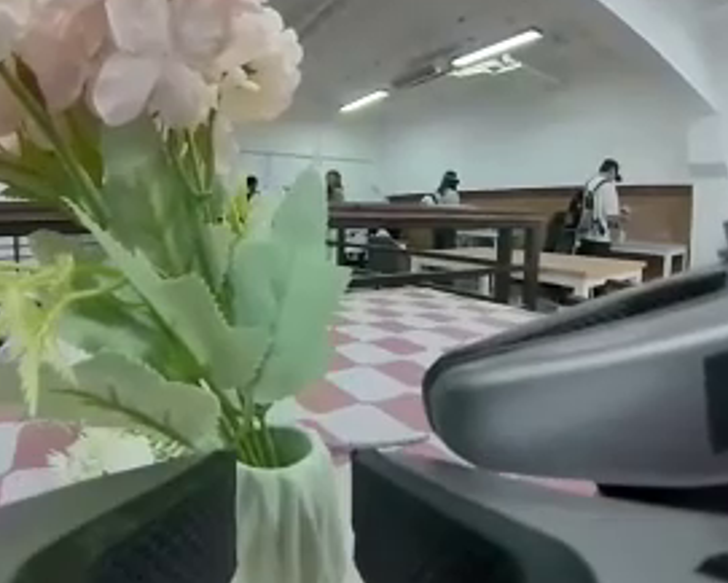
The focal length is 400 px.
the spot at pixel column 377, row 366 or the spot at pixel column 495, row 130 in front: the spot at pixel column 377, row 366
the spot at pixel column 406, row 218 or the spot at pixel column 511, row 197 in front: the spot at pixel column 406, row 218
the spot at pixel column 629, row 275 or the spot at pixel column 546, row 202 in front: the spot at pixel column 629, row 275
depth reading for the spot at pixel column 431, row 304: 1.0 metres
